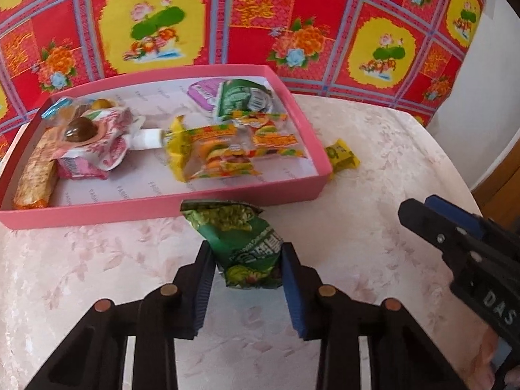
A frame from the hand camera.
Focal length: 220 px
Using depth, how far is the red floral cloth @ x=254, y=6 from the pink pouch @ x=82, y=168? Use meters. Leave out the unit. 0.221
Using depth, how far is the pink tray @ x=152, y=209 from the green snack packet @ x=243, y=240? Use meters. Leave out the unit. 0.063
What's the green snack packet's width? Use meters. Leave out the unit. 0.032
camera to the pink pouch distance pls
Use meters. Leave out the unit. 0.140
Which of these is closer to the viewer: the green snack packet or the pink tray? green snack packet
